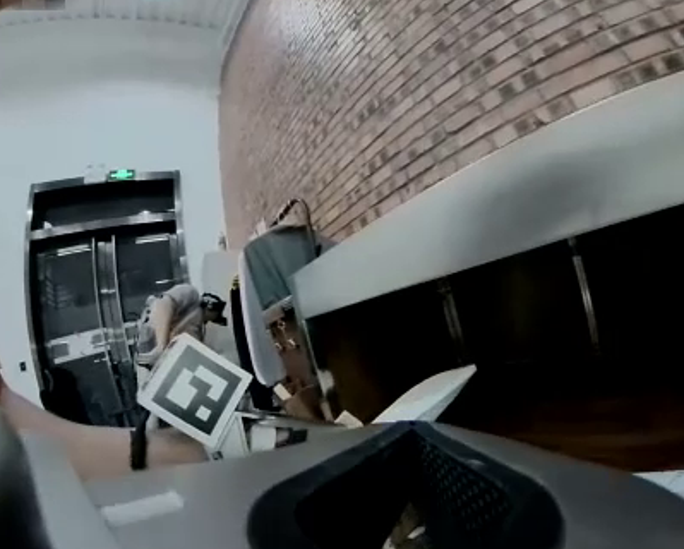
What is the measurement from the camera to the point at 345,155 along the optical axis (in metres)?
1.15

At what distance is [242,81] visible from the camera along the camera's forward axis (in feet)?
8.43

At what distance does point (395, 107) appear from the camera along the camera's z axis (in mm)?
883

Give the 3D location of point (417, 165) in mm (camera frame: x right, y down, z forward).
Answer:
(240, -376, 828)

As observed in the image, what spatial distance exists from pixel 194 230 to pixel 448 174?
10.669 feet

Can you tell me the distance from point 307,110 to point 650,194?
1.64 m

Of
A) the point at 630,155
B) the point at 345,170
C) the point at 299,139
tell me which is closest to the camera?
the point at 630,155

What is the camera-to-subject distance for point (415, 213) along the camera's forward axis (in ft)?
0.75

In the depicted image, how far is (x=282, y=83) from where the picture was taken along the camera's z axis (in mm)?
1698

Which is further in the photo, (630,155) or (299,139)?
(299,139)

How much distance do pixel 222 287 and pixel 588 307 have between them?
2.48 m

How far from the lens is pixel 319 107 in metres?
1.30

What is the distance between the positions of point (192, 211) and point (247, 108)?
1467 millimetres

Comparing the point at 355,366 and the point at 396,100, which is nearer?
the point at 355,366

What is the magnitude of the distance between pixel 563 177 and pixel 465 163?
0.65m

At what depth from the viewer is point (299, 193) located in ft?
5.09

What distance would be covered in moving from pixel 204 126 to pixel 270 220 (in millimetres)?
2710

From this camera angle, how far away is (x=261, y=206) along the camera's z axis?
6.927ft

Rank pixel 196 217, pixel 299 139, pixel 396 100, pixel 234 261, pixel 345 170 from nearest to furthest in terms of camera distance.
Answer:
pixel 396 100 → pixel 345 170 → pixel 299 139 → pixel 234 261 → pixel 196 217

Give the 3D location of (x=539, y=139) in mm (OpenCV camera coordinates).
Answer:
(126, -97, 132)

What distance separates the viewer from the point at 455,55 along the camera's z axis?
0.65m

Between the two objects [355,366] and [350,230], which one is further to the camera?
[350,230]

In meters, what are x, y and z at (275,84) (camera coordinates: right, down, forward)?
(-0.571, -1.409, 1.797)
